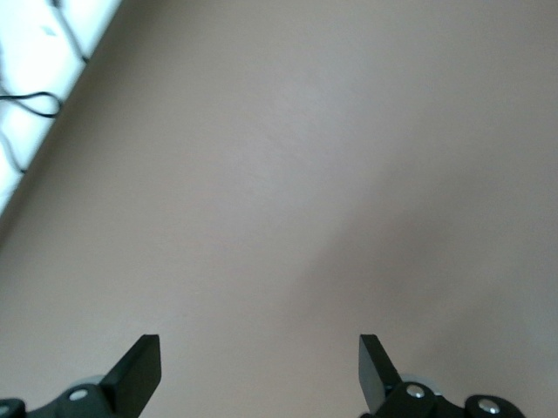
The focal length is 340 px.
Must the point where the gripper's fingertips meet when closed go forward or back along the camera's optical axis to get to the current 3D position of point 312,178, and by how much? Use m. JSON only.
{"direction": "forward", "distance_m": 0.311}

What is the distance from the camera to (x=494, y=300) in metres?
0.466

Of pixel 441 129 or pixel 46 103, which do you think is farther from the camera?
pixel 46 103

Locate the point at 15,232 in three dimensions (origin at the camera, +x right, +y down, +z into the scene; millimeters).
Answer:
(-449, 34, 565)

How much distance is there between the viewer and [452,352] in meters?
0.488

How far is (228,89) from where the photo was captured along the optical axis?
471mm

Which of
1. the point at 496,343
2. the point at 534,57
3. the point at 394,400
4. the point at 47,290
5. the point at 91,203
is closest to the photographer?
the point at 394,400

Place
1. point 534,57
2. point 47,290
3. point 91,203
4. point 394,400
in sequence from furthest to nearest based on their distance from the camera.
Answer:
1. point 47,290
2. point 91,203
3. point 534,57
4. point 394,400

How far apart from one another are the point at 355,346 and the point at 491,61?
428 millimetres

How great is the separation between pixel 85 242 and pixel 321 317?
15.67 inches

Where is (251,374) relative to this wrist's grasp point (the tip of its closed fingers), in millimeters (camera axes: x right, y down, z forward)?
(-38, 199, 380)

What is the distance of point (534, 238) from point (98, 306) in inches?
26.29

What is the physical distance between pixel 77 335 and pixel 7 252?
185 millimetres

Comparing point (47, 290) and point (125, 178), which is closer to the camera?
point (125, 178)

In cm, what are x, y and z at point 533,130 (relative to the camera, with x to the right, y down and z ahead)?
(31.8, -10.5, 42.3)

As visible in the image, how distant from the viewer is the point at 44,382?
0.610m

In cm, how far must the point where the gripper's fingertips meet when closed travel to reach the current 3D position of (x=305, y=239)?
33.1

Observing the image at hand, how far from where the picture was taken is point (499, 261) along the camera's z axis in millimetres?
456

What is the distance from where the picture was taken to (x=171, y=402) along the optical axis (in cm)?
57.7

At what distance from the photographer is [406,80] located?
0.436 meters

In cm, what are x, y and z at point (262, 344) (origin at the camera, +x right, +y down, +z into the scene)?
(-3.0, 20.8, 53.2)

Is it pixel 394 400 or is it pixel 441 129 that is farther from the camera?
pixel 441 129

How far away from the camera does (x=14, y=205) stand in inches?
21.87

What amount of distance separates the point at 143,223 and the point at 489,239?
1.649 ft

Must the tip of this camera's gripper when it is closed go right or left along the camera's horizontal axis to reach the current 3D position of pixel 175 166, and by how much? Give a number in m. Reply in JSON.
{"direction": "left", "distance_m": 0.147}

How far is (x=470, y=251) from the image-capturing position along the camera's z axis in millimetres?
460

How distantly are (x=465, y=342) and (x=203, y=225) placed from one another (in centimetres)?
41.9
